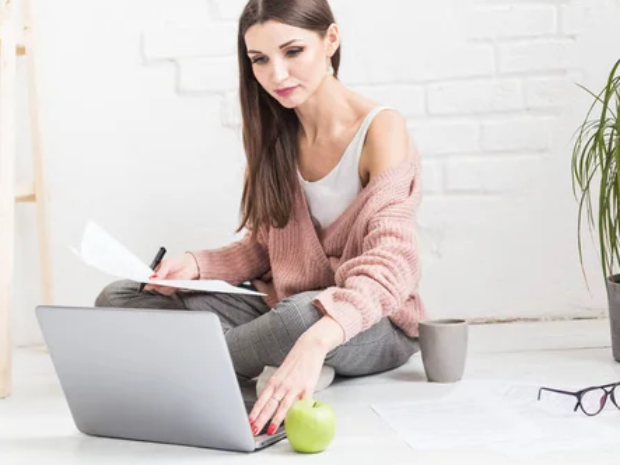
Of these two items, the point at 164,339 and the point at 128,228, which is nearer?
the point at 164,339

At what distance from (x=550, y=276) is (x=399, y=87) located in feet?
1.93

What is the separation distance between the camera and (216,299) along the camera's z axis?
227 cm

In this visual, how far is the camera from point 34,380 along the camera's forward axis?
2.26m

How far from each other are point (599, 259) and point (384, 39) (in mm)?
740

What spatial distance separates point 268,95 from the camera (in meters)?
2.19

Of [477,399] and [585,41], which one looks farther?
[585,41]

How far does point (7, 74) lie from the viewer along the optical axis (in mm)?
2165

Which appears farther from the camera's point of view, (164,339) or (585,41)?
(585,41)

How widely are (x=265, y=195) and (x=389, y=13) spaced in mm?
665

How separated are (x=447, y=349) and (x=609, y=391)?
350 millimetres

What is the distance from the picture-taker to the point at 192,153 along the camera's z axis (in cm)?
260

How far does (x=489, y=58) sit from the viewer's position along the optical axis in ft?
8.64

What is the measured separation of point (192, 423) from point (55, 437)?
273 millimetres

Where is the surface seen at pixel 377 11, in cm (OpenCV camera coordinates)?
(16, -51, 261)

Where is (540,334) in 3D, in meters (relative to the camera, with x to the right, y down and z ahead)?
(0.52, 0.23, 2.56)

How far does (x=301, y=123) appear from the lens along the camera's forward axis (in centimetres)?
224

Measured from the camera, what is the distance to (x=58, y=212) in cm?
259

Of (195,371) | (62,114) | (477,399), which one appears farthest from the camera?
(62,114)

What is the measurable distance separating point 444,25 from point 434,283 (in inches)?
24.0

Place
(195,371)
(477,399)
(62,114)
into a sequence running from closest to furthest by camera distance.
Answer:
(195,371), (477,399), (62,114)

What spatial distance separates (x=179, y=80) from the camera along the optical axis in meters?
2.58

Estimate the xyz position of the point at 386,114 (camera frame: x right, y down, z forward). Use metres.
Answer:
(0.15, -0.23, 2.15)
